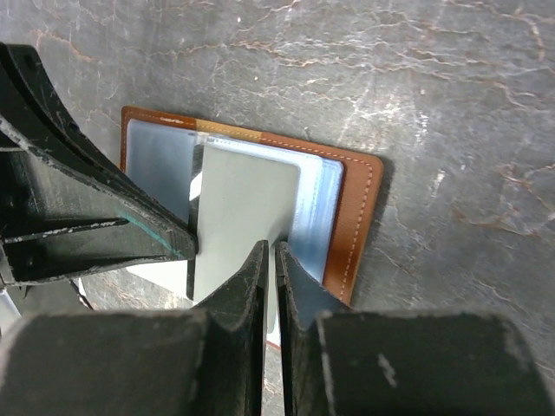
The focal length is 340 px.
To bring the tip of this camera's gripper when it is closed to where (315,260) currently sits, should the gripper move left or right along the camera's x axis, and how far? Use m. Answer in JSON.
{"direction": "right", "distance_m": 0.019}

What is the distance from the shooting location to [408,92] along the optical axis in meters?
0.123

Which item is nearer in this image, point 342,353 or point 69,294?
point 342,353

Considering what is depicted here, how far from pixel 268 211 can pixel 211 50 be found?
0.290 ft

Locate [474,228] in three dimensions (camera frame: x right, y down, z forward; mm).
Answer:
(69, 7, 118)

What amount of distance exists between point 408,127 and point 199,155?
99mm

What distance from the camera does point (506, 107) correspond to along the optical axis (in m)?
0.107

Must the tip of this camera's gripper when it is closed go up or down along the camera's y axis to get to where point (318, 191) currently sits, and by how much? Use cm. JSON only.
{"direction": "up", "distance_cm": 2.5}

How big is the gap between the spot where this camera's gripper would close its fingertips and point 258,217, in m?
0.016

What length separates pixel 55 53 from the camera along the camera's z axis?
0.258m

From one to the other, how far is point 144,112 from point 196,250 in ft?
0.297

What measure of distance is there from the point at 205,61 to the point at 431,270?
0.145 metres

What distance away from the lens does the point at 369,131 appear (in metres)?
0.133

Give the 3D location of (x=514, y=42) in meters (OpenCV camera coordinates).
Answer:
(0.074, -0.051, 0.104)

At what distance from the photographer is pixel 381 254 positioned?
13.8cm

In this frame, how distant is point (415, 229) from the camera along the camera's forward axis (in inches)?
5.07

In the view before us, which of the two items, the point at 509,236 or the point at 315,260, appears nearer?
the point at 509,236

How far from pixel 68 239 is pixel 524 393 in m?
0.177

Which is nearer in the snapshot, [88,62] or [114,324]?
[114,324]

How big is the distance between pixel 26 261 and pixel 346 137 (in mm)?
154

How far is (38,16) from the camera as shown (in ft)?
0.862

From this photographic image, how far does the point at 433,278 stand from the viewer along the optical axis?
0.420ft

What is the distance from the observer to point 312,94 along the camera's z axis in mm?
144

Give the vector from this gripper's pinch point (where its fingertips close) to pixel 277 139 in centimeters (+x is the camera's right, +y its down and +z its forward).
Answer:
(0.3, -4.9, 0.3)

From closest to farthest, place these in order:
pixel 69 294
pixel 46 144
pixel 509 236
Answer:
pixel 509 236
pixel 46 144
pixel 69 294

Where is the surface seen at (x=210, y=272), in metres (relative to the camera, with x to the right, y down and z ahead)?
(-0.034, 0.033, 0.177)

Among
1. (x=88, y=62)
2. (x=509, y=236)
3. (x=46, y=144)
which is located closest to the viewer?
(x=509, y=236)
